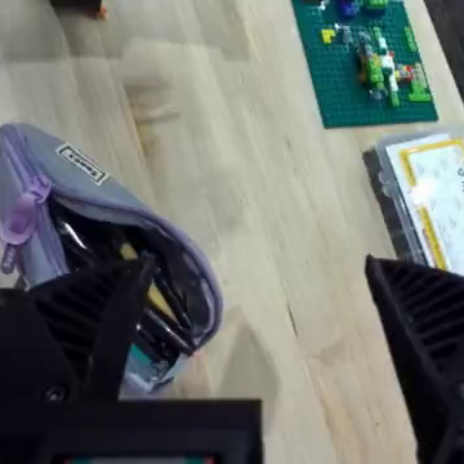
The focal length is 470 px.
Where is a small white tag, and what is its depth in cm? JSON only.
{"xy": [65, 150], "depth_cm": 34.0}
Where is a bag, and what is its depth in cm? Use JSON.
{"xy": [67, 219], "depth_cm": 34.0}
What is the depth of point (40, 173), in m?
0.29
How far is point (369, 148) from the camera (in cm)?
51.7
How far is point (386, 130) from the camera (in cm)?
53.2
